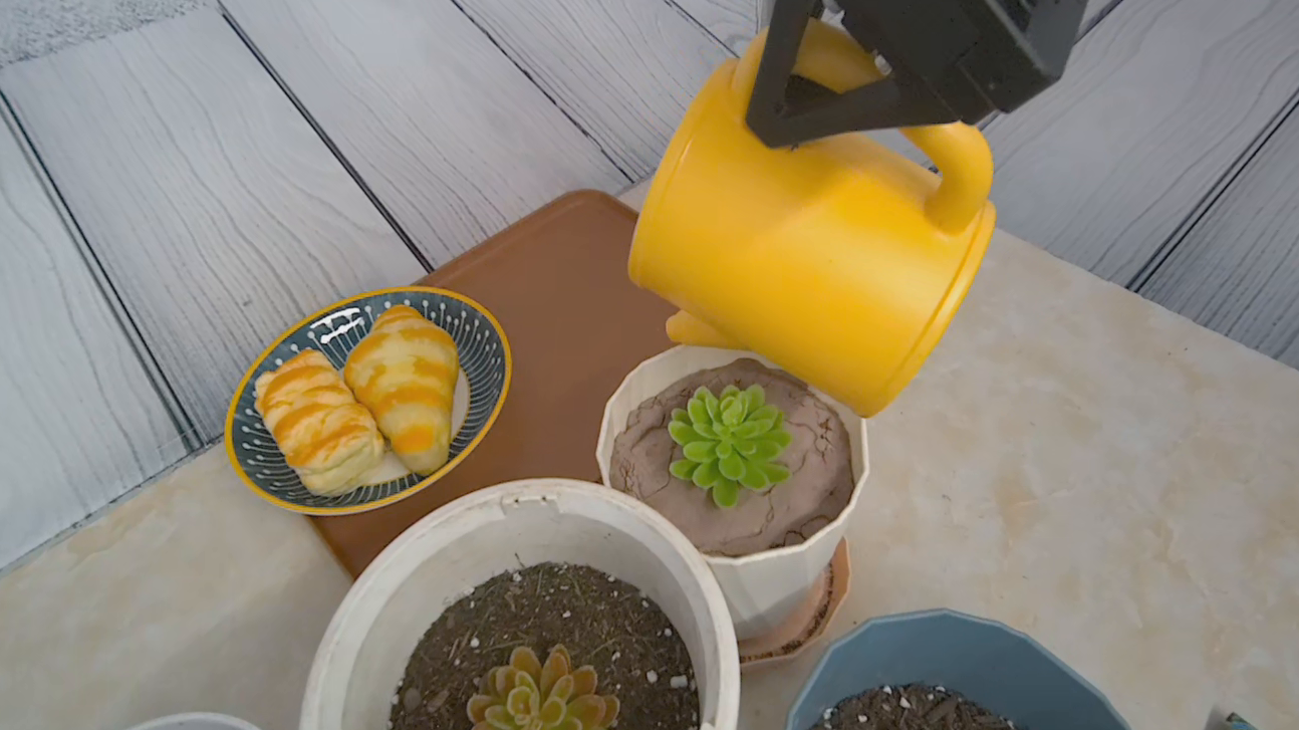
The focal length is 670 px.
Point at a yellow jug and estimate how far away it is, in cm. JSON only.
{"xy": [805, 277], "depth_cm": 24.4}
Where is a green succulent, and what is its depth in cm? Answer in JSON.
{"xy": [730, 443], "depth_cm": 33.1}
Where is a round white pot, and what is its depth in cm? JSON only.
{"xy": [346, 644], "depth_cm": 27.3}
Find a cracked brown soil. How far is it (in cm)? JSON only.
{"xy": [795, 496], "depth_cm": 33.4}
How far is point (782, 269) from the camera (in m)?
0.245
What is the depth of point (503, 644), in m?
0.303
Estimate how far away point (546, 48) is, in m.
0.595
